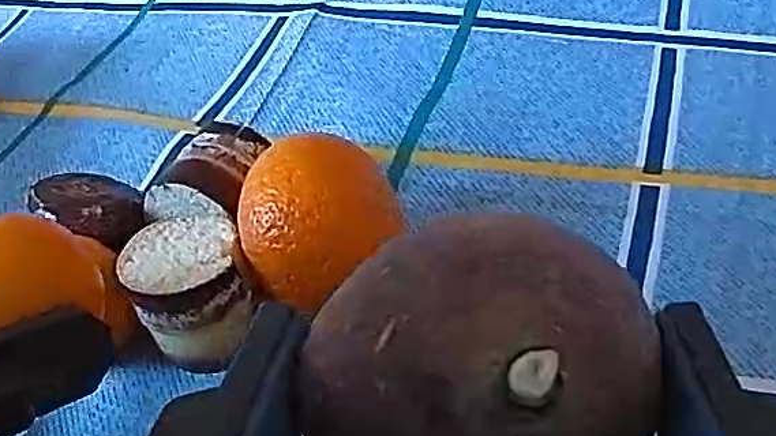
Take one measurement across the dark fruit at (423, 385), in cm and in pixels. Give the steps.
Real size ≈ 4.6 cm
Edge pixels: (296, 385), (659, 385)
Size in pixels = 659 - 296 = 363 px
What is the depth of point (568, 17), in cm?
31.6
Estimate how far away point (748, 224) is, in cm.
22.0
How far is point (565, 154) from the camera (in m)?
0.25
